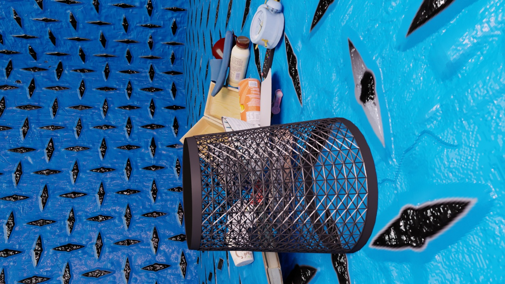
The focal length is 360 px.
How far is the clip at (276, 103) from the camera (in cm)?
84.6
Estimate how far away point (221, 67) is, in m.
1.11
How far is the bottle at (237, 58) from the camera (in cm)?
112.1
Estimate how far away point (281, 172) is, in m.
0.80
